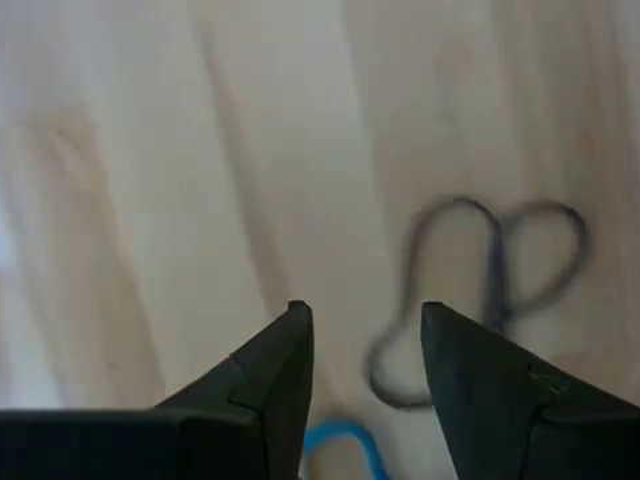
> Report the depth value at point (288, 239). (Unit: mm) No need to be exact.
About 147 mm from the camera.
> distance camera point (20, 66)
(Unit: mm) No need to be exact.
151 mm from the camera.
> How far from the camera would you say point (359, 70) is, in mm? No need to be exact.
137 mm from the camera.
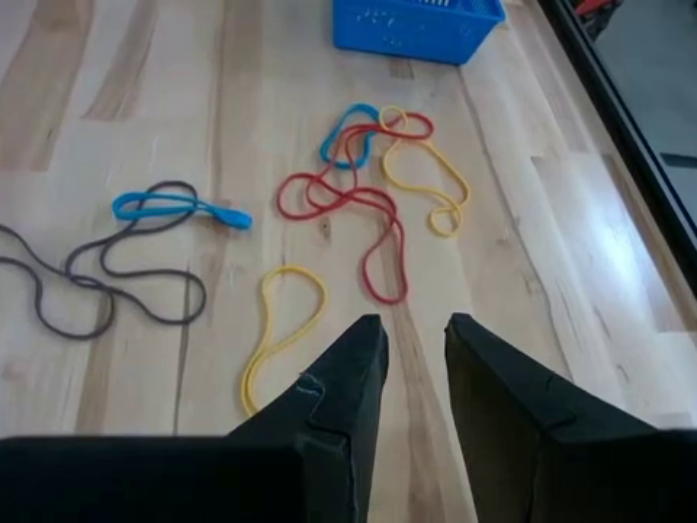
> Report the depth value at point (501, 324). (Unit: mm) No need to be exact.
About 298 mm from the camera.
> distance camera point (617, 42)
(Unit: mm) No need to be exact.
2179 mm from the camera.
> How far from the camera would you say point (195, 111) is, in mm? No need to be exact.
350 mm from the camera.
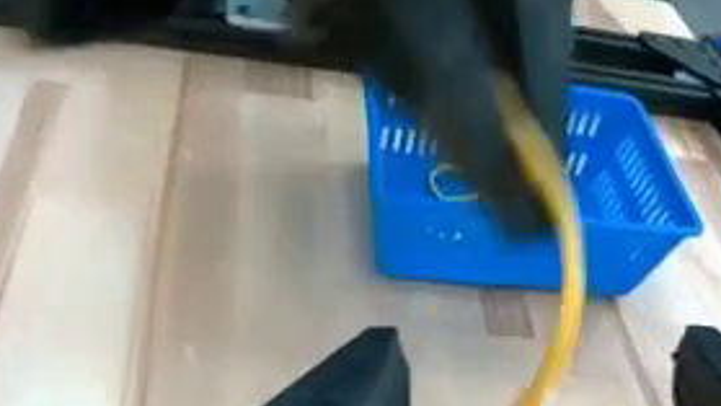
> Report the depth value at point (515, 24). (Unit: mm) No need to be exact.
About 183 mm from the camera.
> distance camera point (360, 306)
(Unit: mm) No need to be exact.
370 mm from the camera.
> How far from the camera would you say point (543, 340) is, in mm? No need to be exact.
373 mm from the camera.
